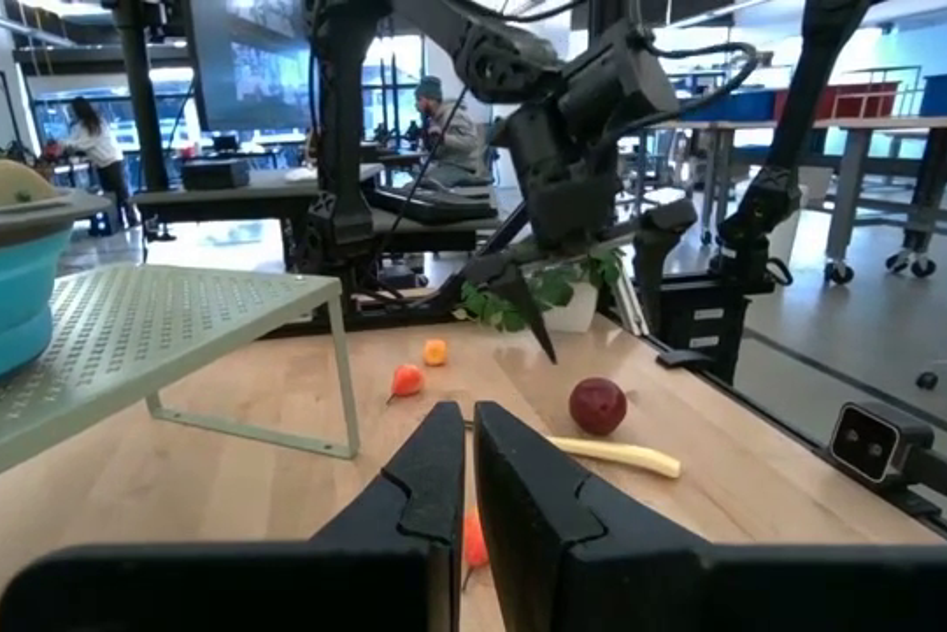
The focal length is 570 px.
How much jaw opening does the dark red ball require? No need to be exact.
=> 46 mm or so.
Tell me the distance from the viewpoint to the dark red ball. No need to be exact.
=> Depth: 467 mm.
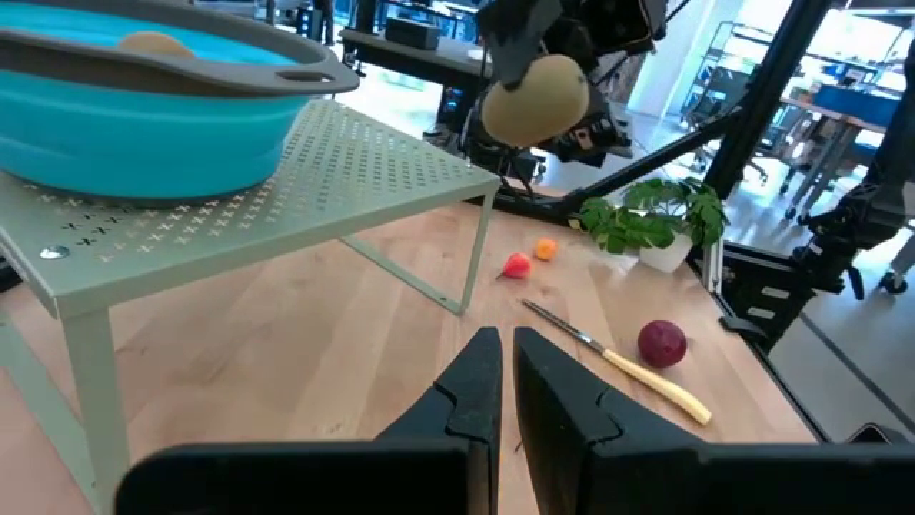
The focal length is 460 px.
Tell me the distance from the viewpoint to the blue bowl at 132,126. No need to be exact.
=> Depth: 190 mm.
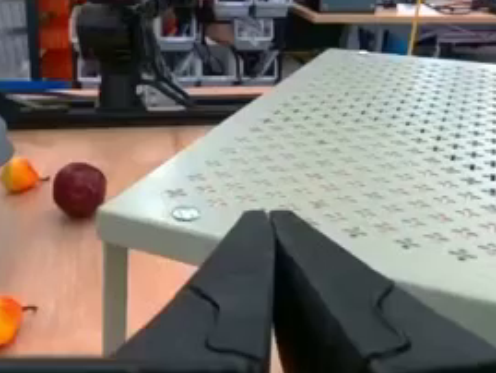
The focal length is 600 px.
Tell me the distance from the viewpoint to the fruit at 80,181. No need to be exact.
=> Depth: 500 mm.
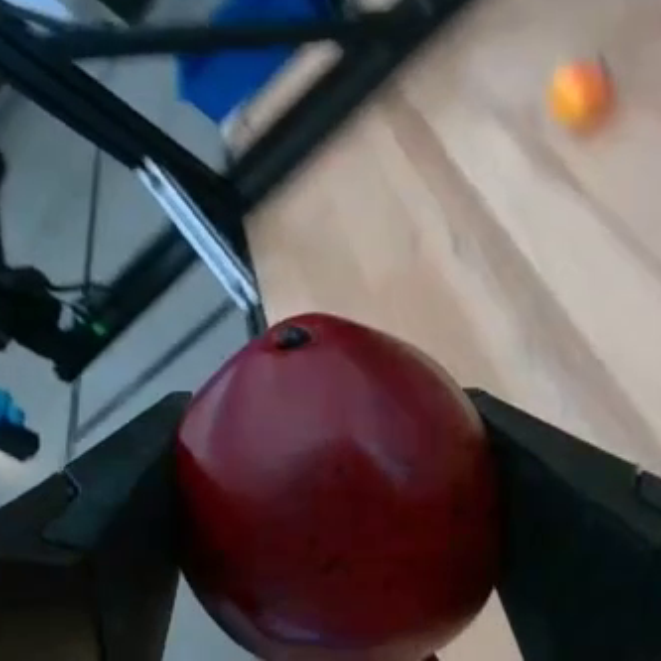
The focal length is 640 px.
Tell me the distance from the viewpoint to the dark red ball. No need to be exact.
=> Depth: 74 mm.
